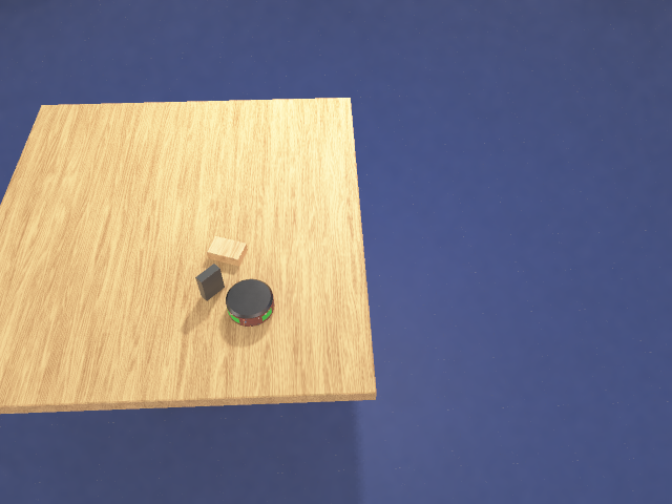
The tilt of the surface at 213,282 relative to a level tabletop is 90 degrees.
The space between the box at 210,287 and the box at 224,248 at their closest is 4.6 centimeters.
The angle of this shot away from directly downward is 38 degrees.
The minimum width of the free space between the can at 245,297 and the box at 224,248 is 5.6 centimeters.
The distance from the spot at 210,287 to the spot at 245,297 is 7.1 centimeters.
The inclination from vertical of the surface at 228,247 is 90 degrees.
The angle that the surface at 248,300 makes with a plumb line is 90 degrees.
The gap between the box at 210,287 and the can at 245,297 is 2.7 centimeters.
